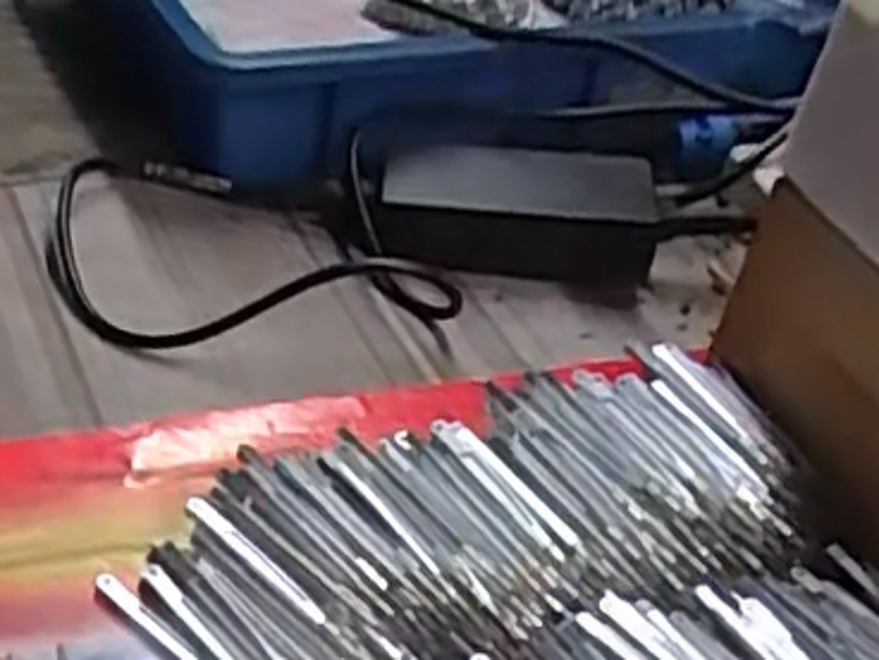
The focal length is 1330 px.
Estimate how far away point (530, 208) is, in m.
0.636
